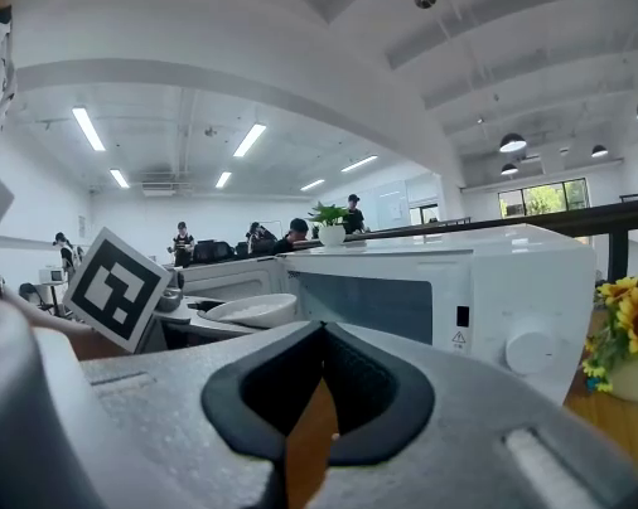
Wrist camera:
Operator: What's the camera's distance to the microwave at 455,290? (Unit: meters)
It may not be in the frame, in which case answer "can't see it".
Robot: about 0.16 m
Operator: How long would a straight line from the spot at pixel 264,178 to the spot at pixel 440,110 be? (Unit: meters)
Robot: about 4.63 m
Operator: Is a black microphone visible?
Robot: nope
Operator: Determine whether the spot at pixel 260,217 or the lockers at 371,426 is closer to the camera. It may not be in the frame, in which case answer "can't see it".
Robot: can't see it
